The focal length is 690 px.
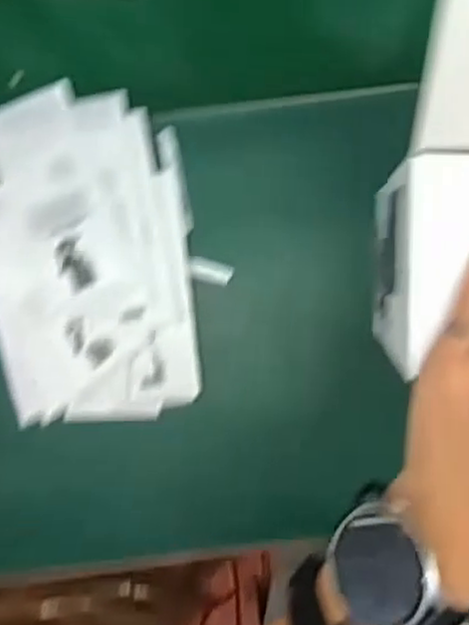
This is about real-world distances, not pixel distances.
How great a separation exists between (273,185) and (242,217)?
38 mm

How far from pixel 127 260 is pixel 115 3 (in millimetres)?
313

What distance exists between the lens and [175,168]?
583 mm

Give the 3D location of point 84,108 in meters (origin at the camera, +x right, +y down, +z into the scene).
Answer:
(-0.128, -0.176, 0.582)

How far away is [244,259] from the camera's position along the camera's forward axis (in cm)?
59.2

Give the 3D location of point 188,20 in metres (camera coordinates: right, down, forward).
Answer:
(-0.054, -0.326, 0.728)

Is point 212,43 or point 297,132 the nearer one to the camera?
point 297,132

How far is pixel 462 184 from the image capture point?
0.334m

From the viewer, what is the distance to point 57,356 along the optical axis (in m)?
0.589

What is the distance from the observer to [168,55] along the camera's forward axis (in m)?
0.744

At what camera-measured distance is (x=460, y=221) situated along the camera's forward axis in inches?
13.27

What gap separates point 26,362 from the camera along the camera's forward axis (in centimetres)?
59.7

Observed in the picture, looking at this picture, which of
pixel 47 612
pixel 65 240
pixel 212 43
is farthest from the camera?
pixel 47 612

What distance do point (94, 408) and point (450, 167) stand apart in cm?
36.7

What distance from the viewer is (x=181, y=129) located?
1.890 ft

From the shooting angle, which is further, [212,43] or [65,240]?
[212,43]

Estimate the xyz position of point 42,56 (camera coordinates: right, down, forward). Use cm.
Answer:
(-20.3, -27.3, 71.1)

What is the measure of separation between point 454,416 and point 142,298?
0.318 meters

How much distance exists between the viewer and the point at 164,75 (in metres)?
0.754

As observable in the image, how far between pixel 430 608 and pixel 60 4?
63.5 centimetres

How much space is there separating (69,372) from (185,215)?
0.151 m

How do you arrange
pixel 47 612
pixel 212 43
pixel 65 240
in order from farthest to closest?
pixel 47 612 > pixel 212 43 > pixel 65 240
